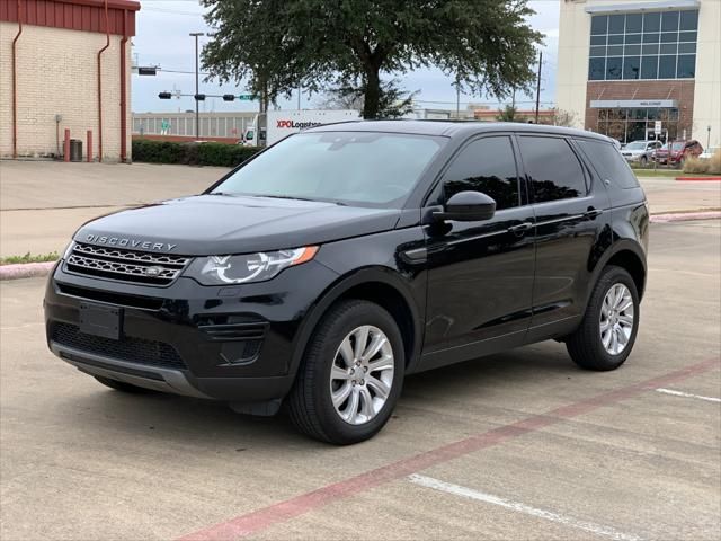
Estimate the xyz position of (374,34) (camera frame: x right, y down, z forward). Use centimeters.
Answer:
(49, -813, 3334)

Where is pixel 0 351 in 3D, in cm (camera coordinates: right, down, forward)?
(-276, 62, 742)

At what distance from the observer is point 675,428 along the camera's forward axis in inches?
226

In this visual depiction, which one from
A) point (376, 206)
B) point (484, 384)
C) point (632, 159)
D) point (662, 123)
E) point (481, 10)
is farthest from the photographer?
point (662, 123)

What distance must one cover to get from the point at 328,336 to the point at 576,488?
4.68 feet

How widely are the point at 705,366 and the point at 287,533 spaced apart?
14.8 feet

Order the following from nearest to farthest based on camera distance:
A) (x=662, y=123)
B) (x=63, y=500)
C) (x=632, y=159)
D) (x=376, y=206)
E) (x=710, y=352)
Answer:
(x=63, y=500) → (x=376, y=206) → (x=710, y=352) → (x=632, y=159) → (x=662, y=123)

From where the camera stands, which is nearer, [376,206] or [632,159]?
[376,206]

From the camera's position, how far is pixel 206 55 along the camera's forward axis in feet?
121

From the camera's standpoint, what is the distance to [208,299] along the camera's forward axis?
471 cm

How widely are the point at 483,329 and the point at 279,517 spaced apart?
2.22 m

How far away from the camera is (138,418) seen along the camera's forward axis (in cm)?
566

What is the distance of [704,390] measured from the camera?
6699 millimetres

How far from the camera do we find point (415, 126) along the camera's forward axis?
627 cm

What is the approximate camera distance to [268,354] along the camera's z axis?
4.77 metres

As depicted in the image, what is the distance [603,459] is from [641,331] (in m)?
3.90

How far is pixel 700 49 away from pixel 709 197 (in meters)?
49.0

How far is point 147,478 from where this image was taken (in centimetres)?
465

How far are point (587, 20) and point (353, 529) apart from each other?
8004 centimetres

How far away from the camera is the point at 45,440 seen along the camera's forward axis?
5.24m

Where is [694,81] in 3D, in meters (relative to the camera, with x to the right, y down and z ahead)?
(25.75, -14.55, 74.62)

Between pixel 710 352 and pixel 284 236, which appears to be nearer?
pixel 284 236

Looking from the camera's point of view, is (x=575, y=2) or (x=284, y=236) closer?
(x=284, y=236)
